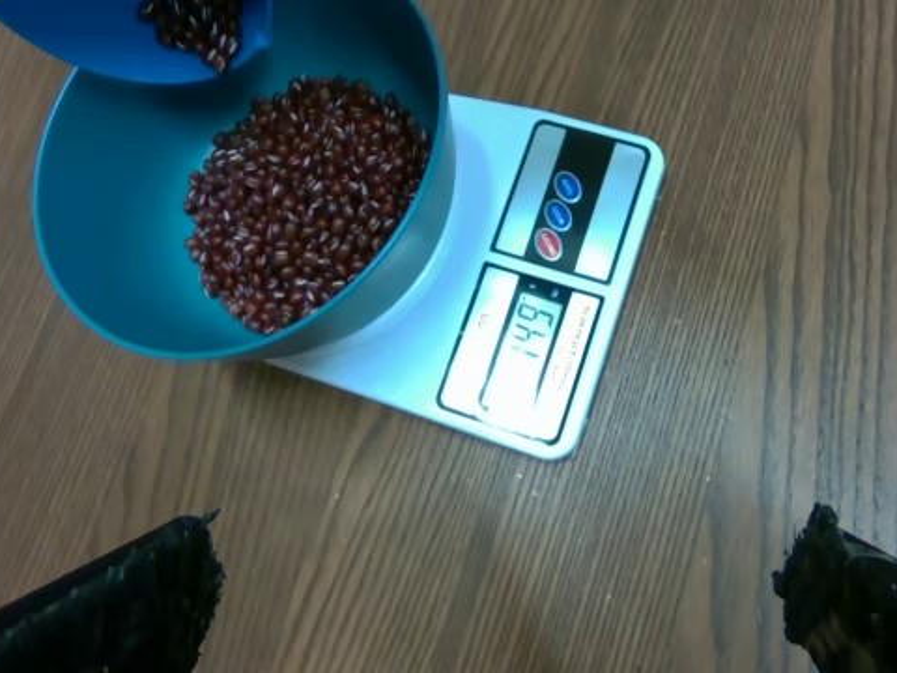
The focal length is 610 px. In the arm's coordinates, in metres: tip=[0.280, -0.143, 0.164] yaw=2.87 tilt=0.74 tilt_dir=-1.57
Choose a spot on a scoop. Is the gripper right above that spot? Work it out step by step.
Scoop: pixel (120, 38)
Where the gripper would land: (605, 515)
Error right in the picture ≈ -0.180 m
Error up in the picture ≈ 0.184 m
Picture right, in the arm's axes = (cos(yaw), sin(yaw)) = (cos(2.87), sin(2.87)) = (-0.963, 0.268)
Picture up, in the arm's axes = (-sin(yaw), cos(yaw)) = (-0.268, -0.963)
Move = error right · picture right + error up · picture up = -0.180 · (-0.963, 0.268) + 0.184 · (-0.268, -0.963) = (0.124, -0.225) m
Goal = tip + move = (0.280, -0.143) + (0.124, -0.225) = (0.404, -0.368) m
Length of the move = √(0.124² + (-0.225)²) = 0.257 m
Lined up (within 0.02 m)? 0.257 ≥ 0.02, so no
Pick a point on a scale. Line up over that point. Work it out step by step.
Scale: pixel (567, 243)
Where the gripper would land: (605, 515)
Error right in the picture ≈ -0.013 m
Error up in the picture ≈ 0.117 m
Picture right, in the arm's axes = (cos(yaw), sin(yaw)) = (cos(2.87), sin(2.87)) = (-0.963, 0.268)
Picture up, in the arm's axes = (-sin(yaw), cos(yaw)) = (-0.268, -0.963)
Move = error right · picture right + error up · picture up = -0.013 · (-0.963, 0.268) + 0.117 · (-0.268, -0.963) = (-0.019, -0.116) m
Goal = tip + move = (0.280, -0.143) + (-0.019, -0.116) = (0.261, -0.259) m
Length of the move = √((-0.019)² + (-0.116)²) = 0.118 m
Lined up before moving (within 0.02 m)? 0.118 ≥ 0.02, so no
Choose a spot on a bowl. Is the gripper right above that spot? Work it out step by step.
Bowl: pixel (101, 281)
Where the gripper would land: (605, 515)
Error right in the picture ≈ -0.183 m
Error up in the picture ≈ 0.086 m
Picture right, in the arm's axes = (cos(yaw), sin(yaw)) = (cos(2.87), sin(2.87)) = (-0.963, 0.268)
Picture up, in the arm's axes = (-sin(yaw), cos(yaw)) = (-0.268, -0.963)
Move = error right · picture right + error up · picture up = -0.183 · (-0.963, 0.268) + 0.086 · (-0.268, -0.963) = (0.153, -0.132) m
Goal = tip + move = (0.280, -0.143) + (0.153, -0.132) = (0.433, -0.275) m
Length of the move = √(0.153² + (-0.132)²) = 0.202 m
Lined up (within 0.02 m)? 0.202 ≥ 0.02, so no
